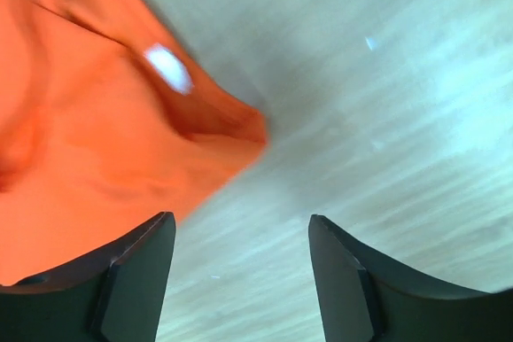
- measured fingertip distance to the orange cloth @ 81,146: 6 inches
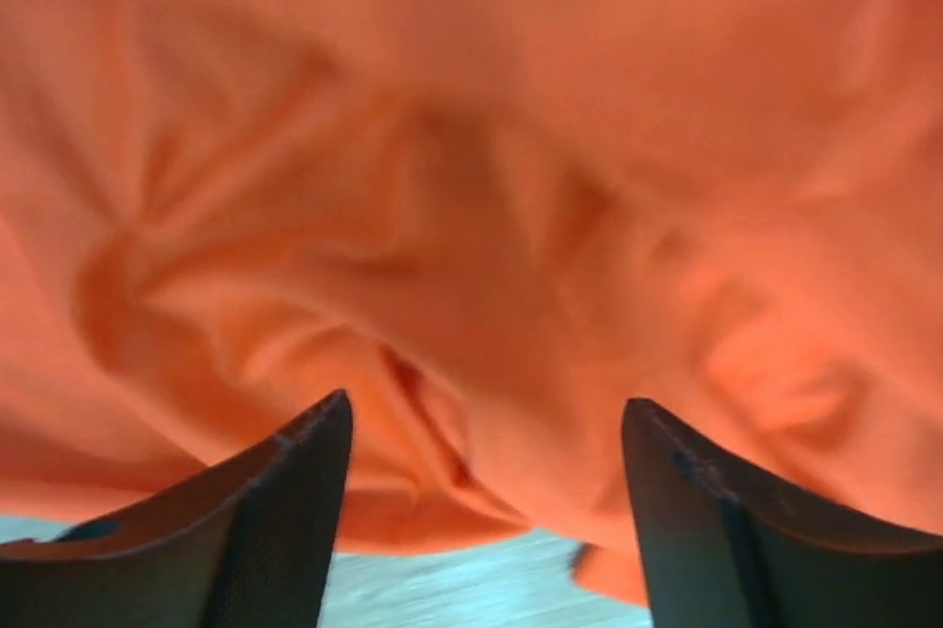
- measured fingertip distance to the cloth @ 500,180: 2 inches
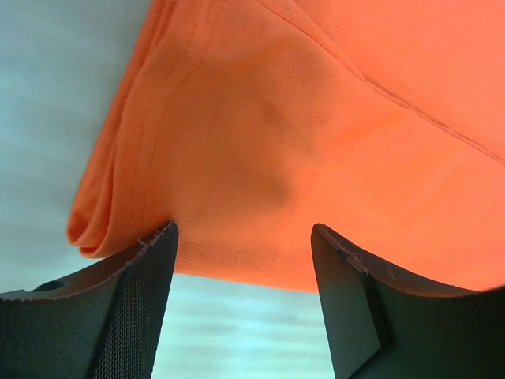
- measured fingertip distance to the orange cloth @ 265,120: 2 inches
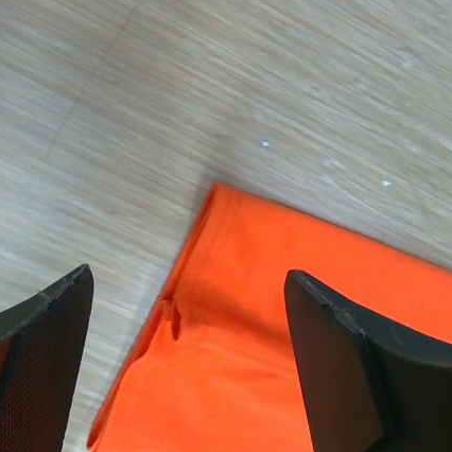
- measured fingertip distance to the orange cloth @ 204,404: 7 inches
